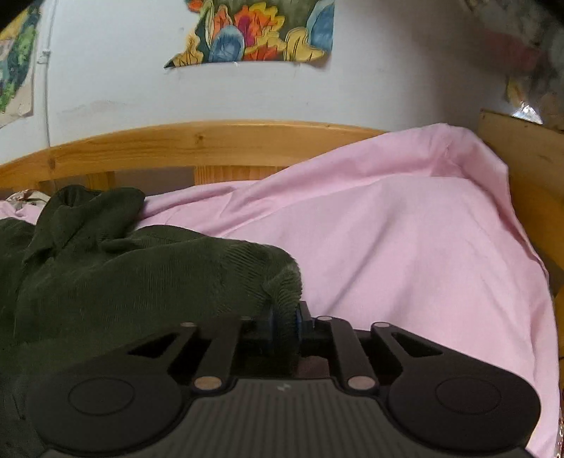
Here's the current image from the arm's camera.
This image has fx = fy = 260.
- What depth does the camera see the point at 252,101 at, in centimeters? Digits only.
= 32.7
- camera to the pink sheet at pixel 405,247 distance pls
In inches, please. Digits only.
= 6.6
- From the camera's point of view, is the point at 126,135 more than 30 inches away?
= Nope.
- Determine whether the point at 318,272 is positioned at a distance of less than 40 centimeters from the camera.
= Yep.
